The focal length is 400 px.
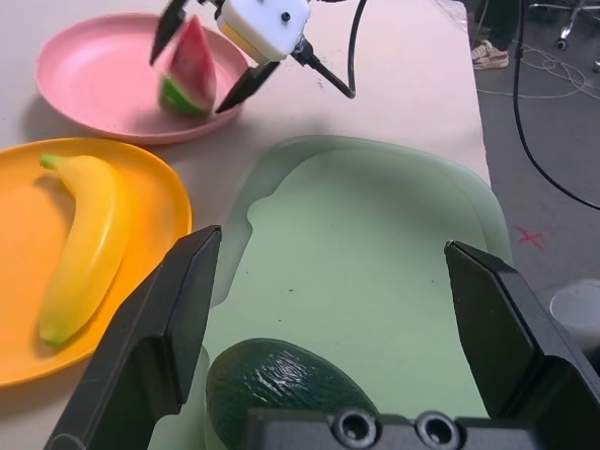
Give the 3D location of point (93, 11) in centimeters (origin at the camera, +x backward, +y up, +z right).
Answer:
(-52.5, 28.1, -27.1)

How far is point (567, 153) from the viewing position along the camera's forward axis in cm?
159.2

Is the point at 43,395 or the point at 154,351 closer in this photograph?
the point at 154,351

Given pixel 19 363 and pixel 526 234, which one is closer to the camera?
pixel 19 363

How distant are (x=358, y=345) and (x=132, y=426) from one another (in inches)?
7.80

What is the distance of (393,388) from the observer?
0.783ft

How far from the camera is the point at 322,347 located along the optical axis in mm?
254

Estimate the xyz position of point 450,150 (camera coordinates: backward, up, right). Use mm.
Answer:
(-395, 74, 149)

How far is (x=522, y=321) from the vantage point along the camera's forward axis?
85 mm

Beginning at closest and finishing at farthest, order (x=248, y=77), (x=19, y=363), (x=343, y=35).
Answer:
(x=19, y=363)
(x=248, y=77)
(x=343, y=35)

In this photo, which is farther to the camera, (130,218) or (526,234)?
(526,234)

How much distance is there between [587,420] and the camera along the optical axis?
7.1cm

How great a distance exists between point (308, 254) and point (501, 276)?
208 millimetres

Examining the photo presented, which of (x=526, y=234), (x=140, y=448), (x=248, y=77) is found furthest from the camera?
(x=526, y=234)

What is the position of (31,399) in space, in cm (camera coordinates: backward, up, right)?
(-22.8, -10.1, -15.4)

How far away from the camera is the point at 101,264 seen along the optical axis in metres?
0.256

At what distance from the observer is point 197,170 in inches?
13.96

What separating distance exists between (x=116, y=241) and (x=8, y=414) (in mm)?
113

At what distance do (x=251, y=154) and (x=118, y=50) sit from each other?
0.719 ft

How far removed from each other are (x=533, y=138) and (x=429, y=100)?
1.480 metres

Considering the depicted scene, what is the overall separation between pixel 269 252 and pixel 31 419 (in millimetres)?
173

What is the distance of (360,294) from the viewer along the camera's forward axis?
280 mm

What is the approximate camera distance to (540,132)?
1.682 meters
